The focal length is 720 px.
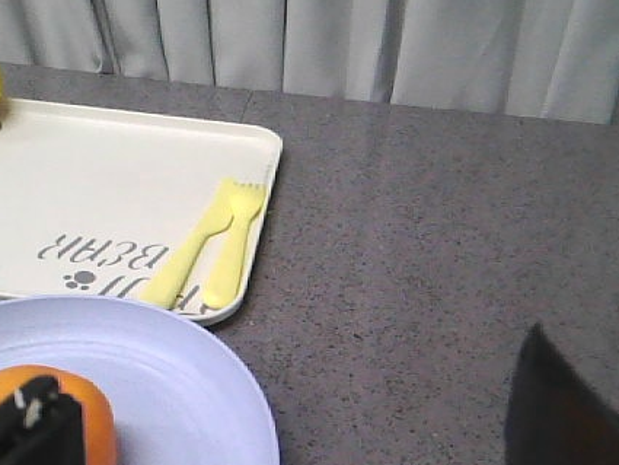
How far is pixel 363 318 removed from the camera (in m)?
0.457

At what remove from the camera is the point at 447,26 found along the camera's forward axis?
685 mm

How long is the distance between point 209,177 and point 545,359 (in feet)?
1.575

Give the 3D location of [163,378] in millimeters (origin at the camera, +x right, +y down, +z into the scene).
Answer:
(-79, 79, 386)

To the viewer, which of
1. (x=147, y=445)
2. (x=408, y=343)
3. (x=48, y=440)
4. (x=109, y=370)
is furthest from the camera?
(x=408, y=343)

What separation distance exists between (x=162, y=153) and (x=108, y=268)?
0.162 m

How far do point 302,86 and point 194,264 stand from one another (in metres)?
0.316

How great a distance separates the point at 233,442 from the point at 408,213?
0.889 feet

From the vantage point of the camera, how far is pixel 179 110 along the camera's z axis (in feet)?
2.254

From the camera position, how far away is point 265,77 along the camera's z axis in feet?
2.423

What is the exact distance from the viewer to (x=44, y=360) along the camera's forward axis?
0.390 metres

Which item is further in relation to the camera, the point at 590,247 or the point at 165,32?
the point at 165,32

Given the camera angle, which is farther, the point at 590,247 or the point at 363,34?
the point at 363,34

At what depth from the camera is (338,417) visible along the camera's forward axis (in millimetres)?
389

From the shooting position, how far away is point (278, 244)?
1.693ft

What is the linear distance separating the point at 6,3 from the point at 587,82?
0.582 metres

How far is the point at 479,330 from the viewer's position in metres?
0.458

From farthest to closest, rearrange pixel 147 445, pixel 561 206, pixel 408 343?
pixel 561 206 > pixel 408 343 > pixel 147 445

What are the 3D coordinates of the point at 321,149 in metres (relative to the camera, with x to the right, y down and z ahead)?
(0.010, -0.074, 0.642)

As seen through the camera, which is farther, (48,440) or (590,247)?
(590,247)

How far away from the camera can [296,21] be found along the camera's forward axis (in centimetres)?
69.9

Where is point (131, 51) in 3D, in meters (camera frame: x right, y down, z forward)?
(-0.184, -0.187, 0.734)

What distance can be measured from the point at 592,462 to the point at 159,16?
0.701 metres
